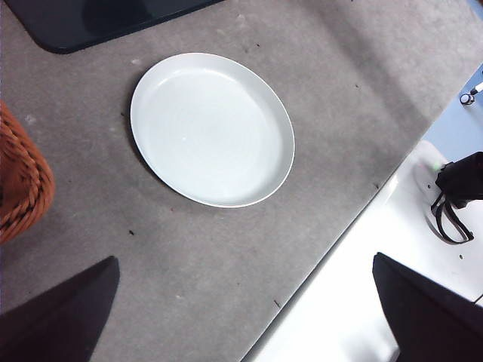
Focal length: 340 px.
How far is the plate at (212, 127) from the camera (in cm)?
36.3
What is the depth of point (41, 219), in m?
0.29
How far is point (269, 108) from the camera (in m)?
0.42
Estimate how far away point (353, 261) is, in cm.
40.7
